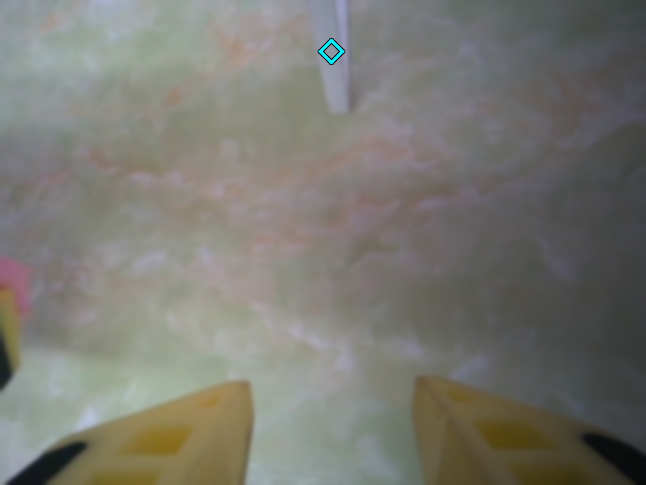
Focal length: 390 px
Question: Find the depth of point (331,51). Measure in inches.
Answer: 7.1

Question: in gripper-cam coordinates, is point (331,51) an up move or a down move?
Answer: up

